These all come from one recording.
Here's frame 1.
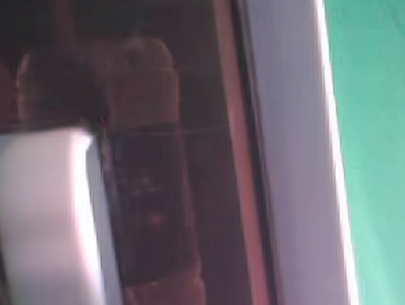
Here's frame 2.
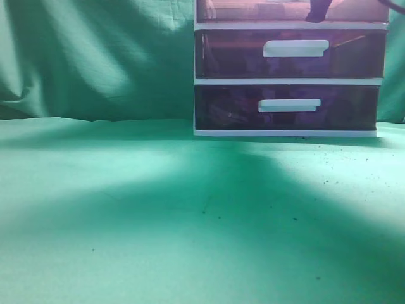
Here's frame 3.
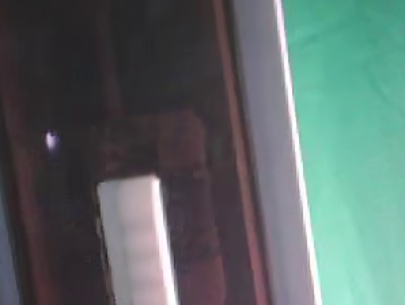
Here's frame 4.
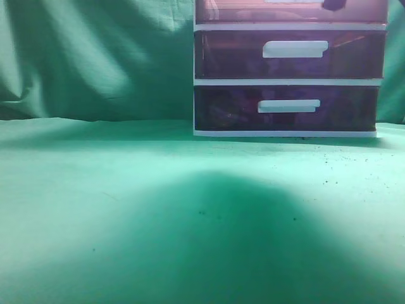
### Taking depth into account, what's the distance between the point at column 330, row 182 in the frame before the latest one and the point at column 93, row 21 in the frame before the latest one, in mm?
262 millimetres

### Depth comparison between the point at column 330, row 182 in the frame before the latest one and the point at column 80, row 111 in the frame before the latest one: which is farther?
the point at column 330, row 182 in the frame before the latest one

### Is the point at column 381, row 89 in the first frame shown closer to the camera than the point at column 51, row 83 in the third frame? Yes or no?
no

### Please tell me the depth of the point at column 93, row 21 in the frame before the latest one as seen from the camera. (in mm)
217 millimetres

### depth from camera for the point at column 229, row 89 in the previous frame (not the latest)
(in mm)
215 millimetres

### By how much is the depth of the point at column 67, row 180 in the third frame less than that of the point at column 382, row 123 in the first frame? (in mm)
136 millimetres

